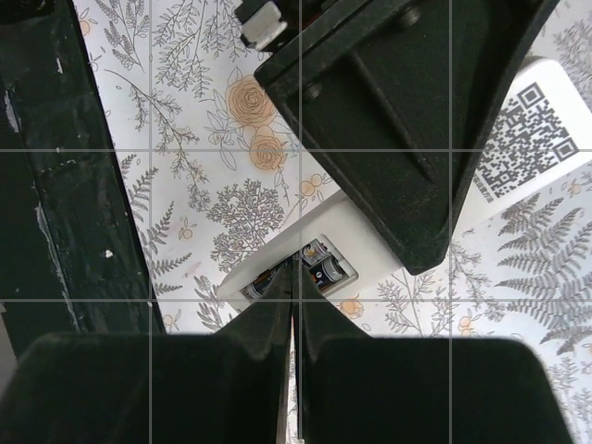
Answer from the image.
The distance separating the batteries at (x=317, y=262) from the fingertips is 1.3 cm.
